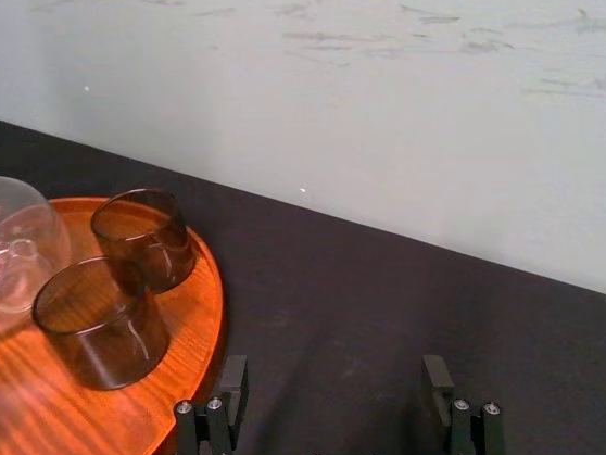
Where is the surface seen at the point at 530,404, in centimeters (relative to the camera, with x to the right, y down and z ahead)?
(14.5, 11.3, 26.2)

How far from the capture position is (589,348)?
29.3 centimetres

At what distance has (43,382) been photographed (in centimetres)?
28.8

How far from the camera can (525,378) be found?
276 millimetres

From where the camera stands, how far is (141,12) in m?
0.435

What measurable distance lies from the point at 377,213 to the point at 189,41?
249 mm

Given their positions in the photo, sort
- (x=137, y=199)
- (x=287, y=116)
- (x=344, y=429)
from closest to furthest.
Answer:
(x=344, y=429) < (x=137, y=199) < (x=287, y=116)

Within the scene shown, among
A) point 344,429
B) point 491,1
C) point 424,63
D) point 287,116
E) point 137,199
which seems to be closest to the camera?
point 344,429

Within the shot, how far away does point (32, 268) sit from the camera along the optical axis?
0.301m

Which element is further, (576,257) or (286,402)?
(576,257)

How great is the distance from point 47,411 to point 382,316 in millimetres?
235

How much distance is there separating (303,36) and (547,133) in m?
0.209

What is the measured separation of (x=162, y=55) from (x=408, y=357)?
382mm

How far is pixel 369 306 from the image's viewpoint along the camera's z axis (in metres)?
0.335

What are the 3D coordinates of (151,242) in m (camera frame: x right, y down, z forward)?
(-0.114, 0.012, 0.327)

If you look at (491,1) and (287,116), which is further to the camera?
(287,116)

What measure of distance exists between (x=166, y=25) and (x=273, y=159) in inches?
6.49

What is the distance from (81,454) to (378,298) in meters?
0.224

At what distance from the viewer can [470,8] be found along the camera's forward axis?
0.292 m

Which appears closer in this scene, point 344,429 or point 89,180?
point 344,429

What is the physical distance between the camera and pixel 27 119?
647 millimetres

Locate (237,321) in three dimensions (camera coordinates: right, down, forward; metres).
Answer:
(-0.050, 0.073, 0.329)

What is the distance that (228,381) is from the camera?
0.163 m
